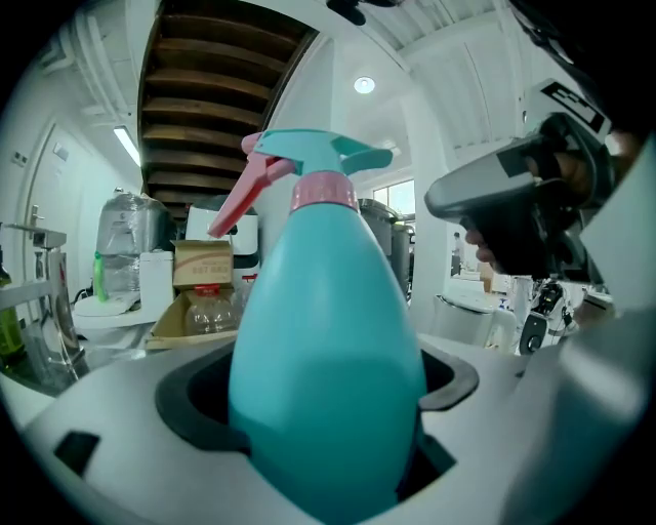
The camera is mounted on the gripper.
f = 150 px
Which object lies further away from the lens, pixel (417, 175) or pixel (455, 316)?
=> pixel (417, 175)
Pixel (188, 235) or pixel (416, 128): which one is farther away from the camera?
=> pixel (416, 128)
I'd like the distance from the camera to pixel (413, 161). Give it in cm.
=> 103.8
Pixel (229, 293) — depth in cm?
=> 77.2
Need depth of pixel (212, 150) from the camera. Give it in cm.
=> 121.5
